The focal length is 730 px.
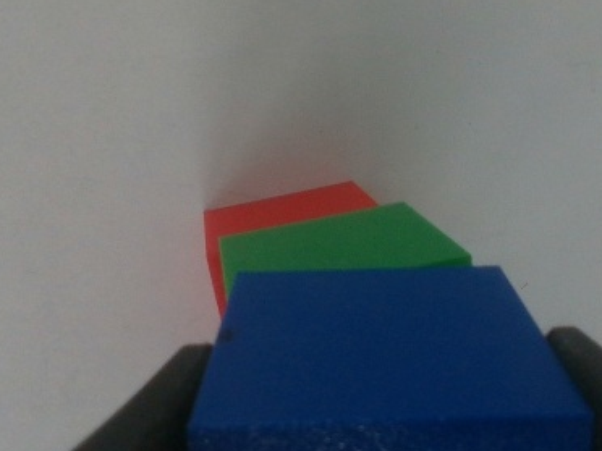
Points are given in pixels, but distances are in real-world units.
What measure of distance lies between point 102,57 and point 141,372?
0.10 m

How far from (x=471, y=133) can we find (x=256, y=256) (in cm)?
9.4

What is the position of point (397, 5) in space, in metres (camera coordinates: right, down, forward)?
(0.030, -0.068, 0.224)

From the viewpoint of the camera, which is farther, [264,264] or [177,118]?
[177,118]

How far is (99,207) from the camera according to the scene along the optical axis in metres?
0.23

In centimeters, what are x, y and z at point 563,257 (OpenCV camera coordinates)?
(9.2, 1.1, 25.0)

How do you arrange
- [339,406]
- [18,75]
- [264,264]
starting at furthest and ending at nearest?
[18,75] > [264,264] > [339,406]

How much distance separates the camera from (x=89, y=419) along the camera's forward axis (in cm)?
24.2

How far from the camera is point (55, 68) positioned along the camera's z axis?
0.22 m

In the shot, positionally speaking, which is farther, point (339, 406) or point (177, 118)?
point (177, 118)

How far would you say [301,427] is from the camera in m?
0.09

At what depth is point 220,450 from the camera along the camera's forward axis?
3.54 inches

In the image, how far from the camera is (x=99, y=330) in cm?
23.5

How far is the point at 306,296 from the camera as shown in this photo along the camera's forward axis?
0.13 metres

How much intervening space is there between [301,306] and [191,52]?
11.9 centimetres

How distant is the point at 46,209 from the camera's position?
0.739 ft

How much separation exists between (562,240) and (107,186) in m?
0.15

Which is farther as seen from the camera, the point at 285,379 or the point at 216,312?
the point at 216,312

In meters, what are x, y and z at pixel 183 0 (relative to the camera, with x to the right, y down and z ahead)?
(-0.034, -0.065, 0.216)

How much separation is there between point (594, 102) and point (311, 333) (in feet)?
0.55

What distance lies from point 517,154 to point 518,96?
1.9cm

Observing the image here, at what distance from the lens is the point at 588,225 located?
24.8cm

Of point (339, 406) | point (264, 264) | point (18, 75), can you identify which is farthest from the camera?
point (18, 75)
